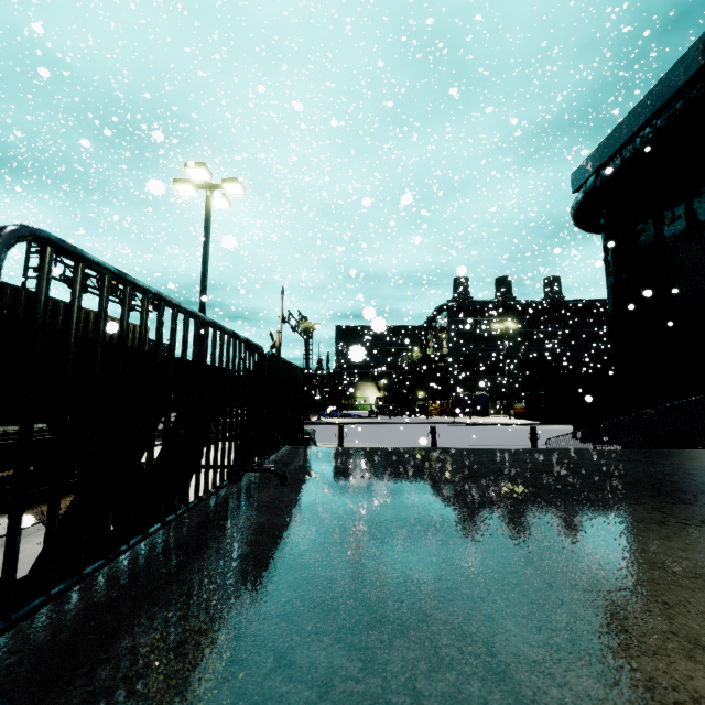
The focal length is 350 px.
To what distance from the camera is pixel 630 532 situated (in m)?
1.64

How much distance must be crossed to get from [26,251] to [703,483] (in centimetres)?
2234

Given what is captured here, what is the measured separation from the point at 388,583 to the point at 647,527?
1.41 meters

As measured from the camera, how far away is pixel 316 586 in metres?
1.16

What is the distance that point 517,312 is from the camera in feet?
151

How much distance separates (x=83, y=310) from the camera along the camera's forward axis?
26.5 feet

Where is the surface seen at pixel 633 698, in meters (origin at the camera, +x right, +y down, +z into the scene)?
(0.58, 0.72, 0.73)

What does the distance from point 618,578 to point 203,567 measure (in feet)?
4.79

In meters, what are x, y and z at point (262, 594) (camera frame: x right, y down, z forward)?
(-0.28, 0.76, 1.11)

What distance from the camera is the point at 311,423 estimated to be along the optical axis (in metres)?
31.5

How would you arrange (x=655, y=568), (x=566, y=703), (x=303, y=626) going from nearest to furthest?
1. (x=566, y=703)
2. (x=303, y=626)
3. (x=655, y=568)

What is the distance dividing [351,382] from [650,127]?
2127 inches

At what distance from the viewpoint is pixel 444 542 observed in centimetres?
151

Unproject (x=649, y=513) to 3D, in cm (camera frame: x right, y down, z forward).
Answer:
(161, 87, 191)

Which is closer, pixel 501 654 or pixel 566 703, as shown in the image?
pixel 566 703

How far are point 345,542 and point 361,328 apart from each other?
201ft

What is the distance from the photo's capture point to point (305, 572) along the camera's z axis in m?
1.25

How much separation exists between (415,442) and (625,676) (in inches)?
742

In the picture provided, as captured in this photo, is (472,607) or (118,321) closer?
(472,607)

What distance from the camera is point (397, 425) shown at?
100.0ft

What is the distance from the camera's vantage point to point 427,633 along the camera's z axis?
0.93 m

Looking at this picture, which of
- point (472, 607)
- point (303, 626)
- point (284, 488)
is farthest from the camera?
point (284, 488)
